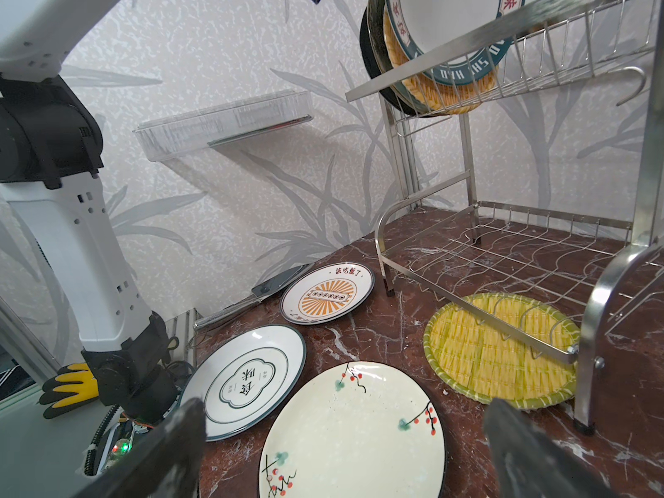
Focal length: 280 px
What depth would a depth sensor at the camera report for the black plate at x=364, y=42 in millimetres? Approximately 358 mm.
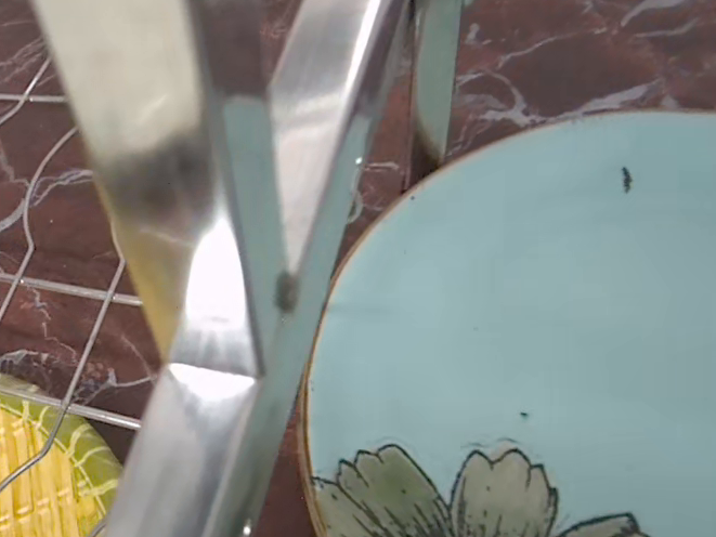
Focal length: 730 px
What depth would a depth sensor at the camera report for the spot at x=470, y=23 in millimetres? Approximately 357 mm.
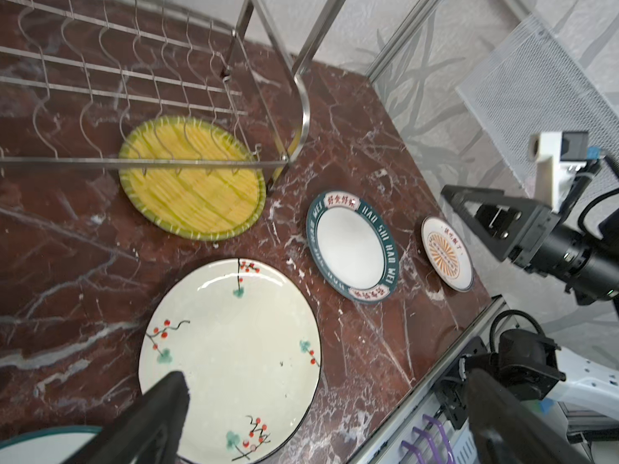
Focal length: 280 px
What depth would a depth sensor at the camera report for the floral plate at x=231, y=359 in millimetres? Approximately 318 mm.
